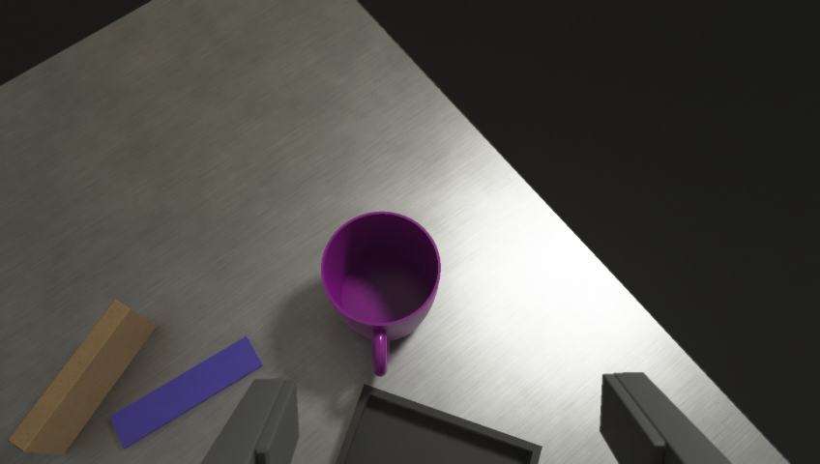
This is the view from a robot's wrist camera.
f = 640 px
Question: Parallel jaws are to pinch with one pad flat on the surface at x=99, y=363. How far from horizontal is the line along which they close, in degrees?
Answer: 0

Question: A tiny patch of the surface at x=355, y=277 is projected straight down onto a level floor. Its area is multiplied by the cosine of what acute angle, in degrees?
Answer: 0

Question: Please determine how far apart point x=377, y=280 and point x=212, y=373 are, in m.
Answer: 0.141

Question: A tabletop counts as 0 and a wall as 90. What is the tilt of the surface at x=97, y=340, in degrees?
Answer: 1

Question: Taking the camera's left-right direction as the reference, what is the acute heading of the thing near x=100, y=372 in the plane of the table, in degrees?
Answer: 60

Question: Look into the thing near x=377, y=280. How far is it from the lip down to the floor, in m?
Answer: 0.072

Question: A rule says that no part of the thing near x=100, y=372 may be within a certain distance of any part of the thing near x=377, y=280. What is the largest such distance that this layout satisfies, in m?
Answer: 0.137

